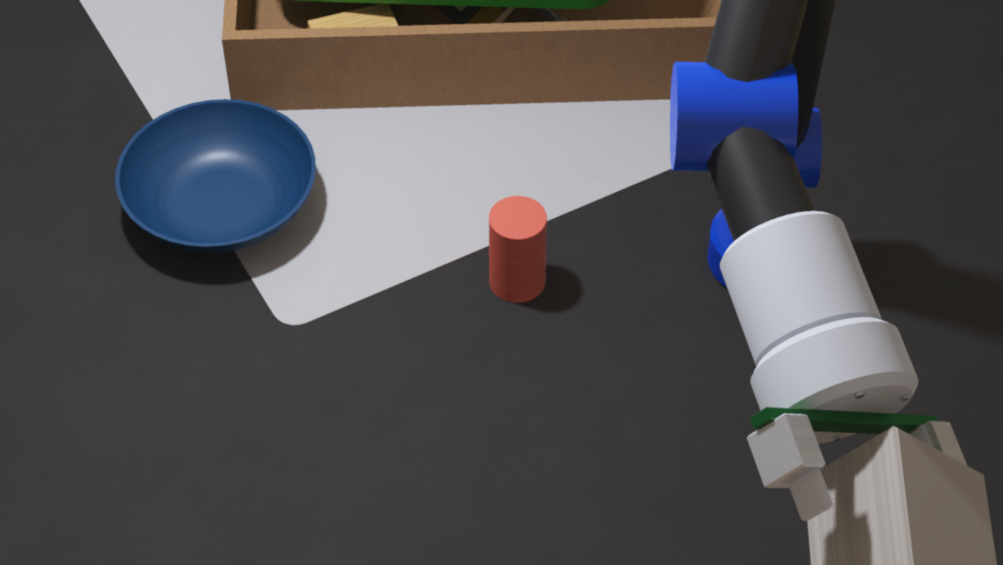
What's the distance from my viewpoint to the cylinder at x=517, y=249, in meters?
1.36m
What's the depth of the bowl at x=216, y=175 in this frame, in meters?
1.48m
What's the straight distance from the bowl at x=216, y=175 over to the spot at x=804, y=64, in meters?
0.47m
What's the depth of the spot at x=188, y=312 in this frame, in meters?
1.40m
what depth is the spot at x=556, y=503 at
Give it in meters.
1.30m
